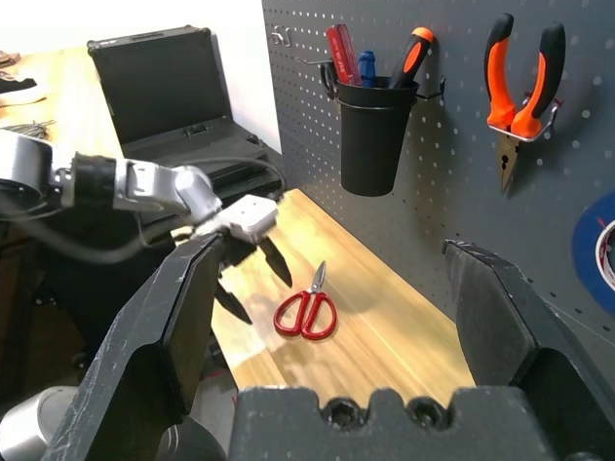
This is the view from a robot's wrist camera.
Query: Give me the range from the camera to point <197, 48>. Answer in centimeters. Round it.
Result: ~147cm
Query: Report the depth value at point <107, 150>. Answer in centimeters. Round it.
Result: ~84cm
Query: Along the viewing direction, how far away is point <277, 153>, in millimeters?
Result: ~1279mm
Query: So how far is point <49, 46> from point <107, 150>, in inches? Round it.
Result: ~68in
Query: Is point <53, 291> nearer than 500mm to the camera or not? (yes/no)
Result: no
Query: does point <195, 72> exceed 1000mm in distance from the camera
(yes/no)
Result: yes
